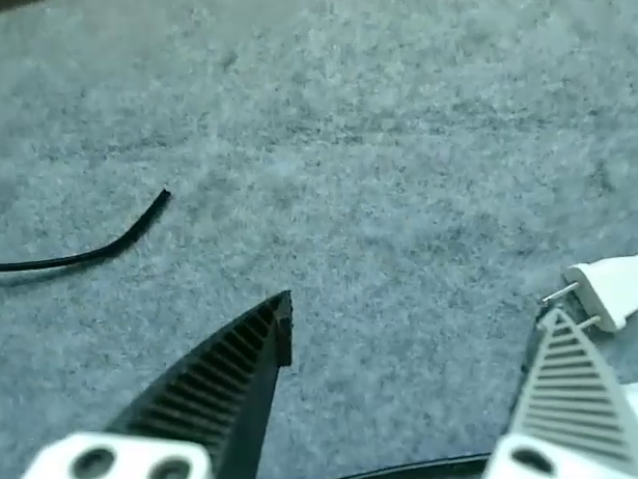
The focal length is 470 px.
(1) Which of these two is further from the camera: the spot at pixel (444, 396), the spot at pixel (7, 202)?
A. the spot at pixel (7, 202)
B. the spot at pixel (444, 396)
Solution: A. the spot at pixel (7, 202)
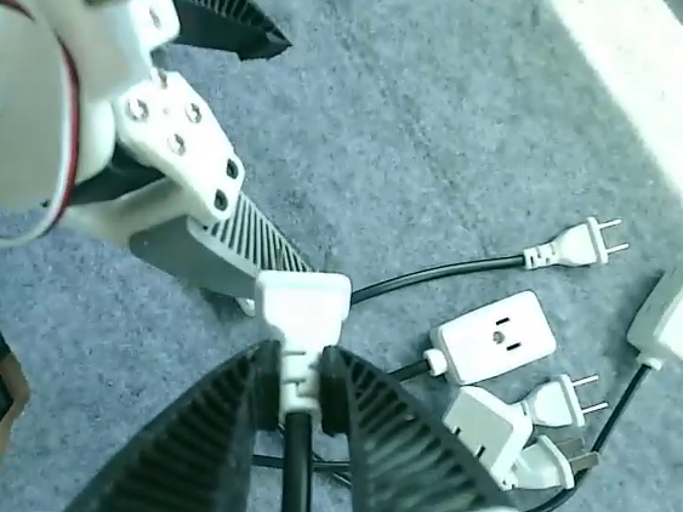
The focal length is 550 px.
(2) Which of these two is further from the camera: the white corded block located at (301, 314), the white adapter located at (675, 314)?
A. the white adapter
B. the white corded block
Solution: A. the white adapter
